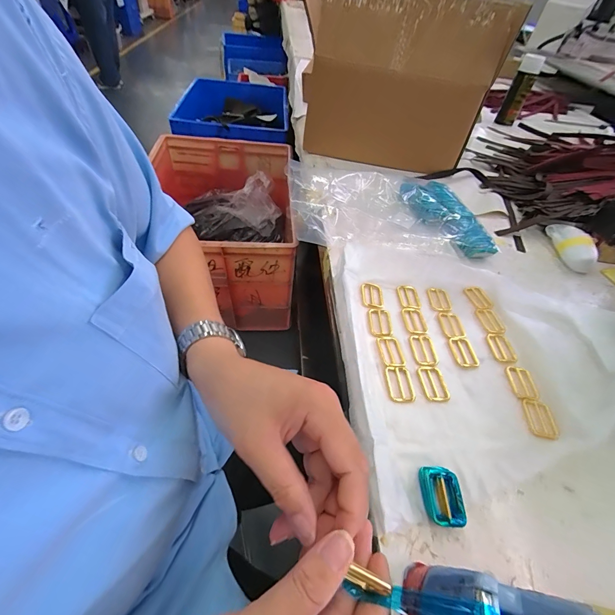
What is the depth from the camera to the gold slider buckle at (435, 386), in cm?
37.8
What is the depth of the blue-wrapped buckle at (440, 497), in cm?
29.1
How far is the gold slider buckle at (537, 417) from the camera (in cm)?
36.2
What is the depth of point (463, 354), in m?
0.41
